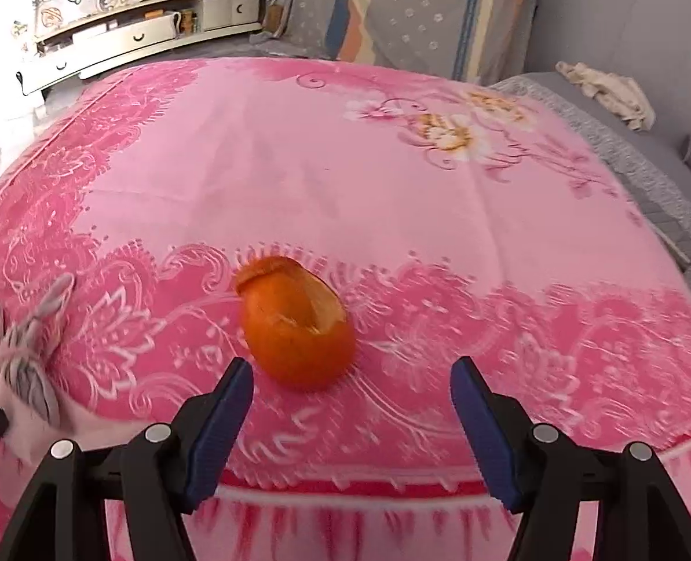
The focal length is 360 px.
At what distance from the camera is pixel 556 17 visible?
1324mm

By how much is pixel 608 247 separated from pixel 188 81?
473mm

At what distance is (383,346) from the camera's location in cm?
17.3

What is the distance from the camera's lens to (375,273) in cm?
20.0

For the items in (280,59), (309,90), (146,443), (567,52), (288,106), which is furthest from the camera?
(567,52)

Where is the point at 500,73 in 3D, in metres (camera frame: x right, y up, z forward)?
(0.778, 1.041, 1.447)

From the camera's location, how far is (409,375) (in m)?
0.164

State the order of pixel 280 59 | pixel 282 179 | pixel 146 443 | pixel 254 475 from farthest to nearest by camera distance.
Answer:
pixel 280 59, pixel 282 179, pixel 254 475, pixel 146 443

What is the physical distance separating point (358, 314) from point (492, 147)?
242 millimetres

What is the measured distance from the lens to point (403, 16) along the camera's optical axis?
153.7 cm

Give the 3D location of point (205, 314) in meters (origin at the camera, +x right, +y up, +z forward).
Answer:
(-0.072, -0.018, 0.172)

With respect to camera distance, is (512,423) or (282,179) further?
(282,179)

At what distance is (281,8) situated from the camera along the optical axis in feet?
6.792

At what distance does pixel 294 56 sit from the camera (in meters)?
1.995

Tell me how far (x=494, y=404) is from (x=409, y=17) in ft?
6.787

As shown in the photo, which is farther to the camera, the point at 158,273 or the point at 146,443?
the point at 158,273

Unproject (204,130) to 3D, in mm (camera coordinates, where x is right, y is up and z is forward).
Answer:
(-124, 130, 275)

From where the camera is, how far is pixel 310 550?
10.8 centimetres

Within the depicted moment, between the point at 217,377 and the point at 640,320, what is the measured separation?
0.918ft

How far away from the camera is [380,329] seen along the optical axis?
7.04 inches

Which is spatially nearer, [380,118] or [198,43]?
[380,118]

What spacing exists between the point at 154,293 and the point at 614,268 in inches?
12.74

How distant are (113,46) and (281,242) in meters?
2.535
